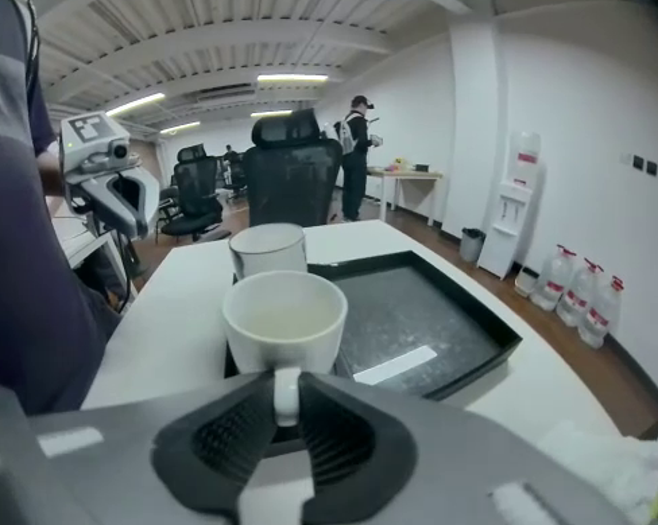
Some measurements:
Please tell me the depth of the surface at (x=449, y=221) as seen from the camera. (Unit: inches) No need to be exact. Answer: By my estimate, the surface at (x=449, y=221) is 105 inches from the camera.
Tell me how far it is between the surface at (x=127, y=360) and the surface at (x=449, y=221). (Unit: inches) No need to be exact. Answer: Measured point to point, the surface at (x=127, y=360) and the surface at (x=449, y=221) are 127 inches apart.
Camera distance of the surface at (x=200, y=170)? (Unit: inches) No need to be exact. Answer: The surface at (x=200, y=170) has a depth from the camera of 70 inches.
